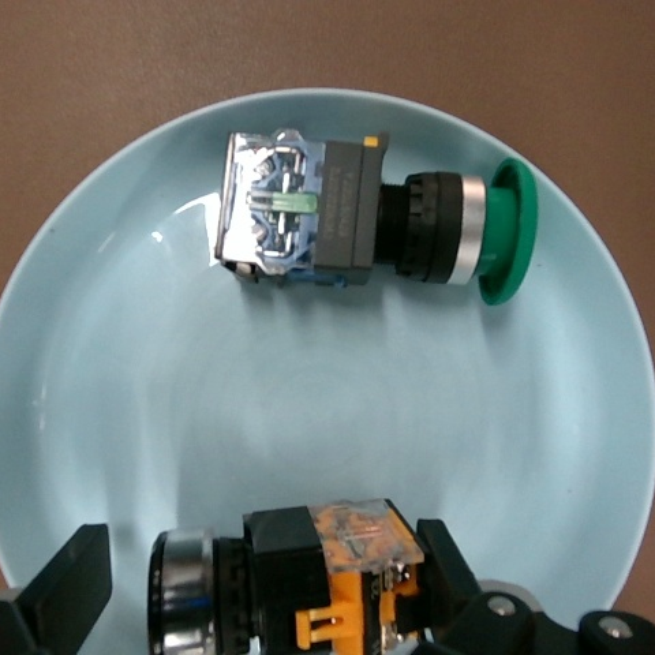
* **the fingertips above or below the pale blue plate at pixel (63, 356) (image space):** Below.
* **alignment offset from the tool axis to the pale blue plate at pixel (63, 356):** Left by 0.059 m, up by 0.056 m.
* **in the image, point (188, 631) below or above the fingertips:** Below.
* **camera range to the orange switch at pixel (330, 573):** 0.121 m.
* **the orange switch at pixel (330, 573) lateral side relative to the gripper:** Right.
